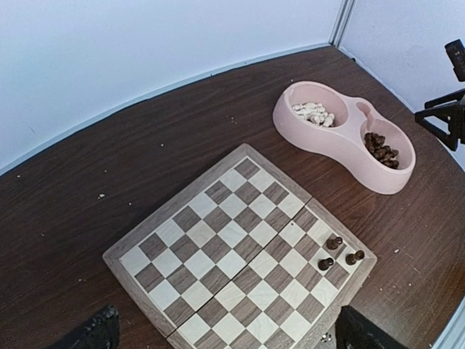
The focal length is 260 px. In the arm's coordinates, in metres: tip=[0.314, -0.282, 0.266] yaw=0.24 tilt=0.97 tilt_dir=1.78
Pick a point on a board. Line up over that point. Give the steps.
Board: pixel (220, 268)
Spot straight below the gripper: (221, 328)
Gap right in the picture ≈ -0.003 m
Gap up in the picture ≈ 0.078 m
Picture right, in the arm's axes = (cos(yaw), sin(yaw)) = (cos(0.24), sin(0.24)) = (0.971, 0.238)
Picture up, in the arm's axes = (-sin(yaw), cos(yaw)) = (-0.238, 0.971)
Move = gap right × picture right + gap up × picture up = -0.003 × (0.971, 0.238) + 0.078 × (-0.238, 0.971) = (-0.021, 0.075) m
Goal = tip + move = (0.314, -0.282) + (-0.021, 0.075) = (0.293, -0.207) m
Distance to move = √((-0.021)² + 0.075²) = 0.078 m
Already lined up (within 0.02 m)? 0.078 ≥ 0.02, so no
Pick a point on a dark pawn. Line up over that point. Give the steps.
Dark pawn: pixel (325, 263)
Spot straight below the gripper: (221, 328)
Gap right in the picture ≈ 0.135 m
Gap up in the picture ≈ 0.077 m
Picture right, in the arm's axes = (cos(yaw), sin(yaw)) = (cos(0.24), sin(0.24)) = (0.971, 0.238)
Picture up, in the arm's axes = (-sin(yaw), cos(yaw)) = (-0.238, 0.971)
Move = gap right × picture right + gap up × picture up = 0.135 × (0.971, 0.238) + 0.077 × (-0.238, 0.971) = (0.113, 0.107) m
Goal = tip + move = (0.314, -0.282) + (0.113, 0.107) = (0.427, -0.175) m
Distance to move = √(0.113² + 0.107²) = 0.156 m
Already lined up (within 0.02 m)? 0.156 ≥ 0.02, so no
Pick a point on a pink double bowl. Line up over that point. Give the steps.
Pink double bowl: pixel (340, 141)
Spot straight below the gripper: (221, 328)
Gap right in the picture ≈ 0.205 m
Gap up in the picture ≈ 0.287 m
Picture right, in the arm's axes = (cos(yaw), sin(yaw)) = (cos(0.24), sin(0.24)) = (0.971, 0.238)
Picture up, in the arm's axes = (-sin(yaw), cos(yaw)) = (-0.238, 0.971)
Move = gap right × picture right + gap up × picture up = 0.205 × (0.971, 0.238) + 0.287 × (-0.238, 0.971) = (0.131, 0.327) m
Goal = tip + move = (0.314, -0.282) + (0.131, 0.327) = (0.445, 0.045) m
Distance to move = √(0.131² + 0.327²) = 0.352 m
Already lined up (within 0.02 m)? 0.352 ≥ 0.02, so no
